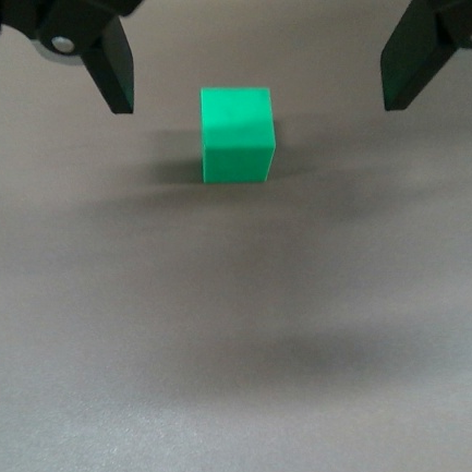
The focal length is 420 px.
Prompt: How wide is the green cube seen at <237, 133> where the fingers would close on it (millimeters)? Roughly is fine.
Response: 37 millimeters

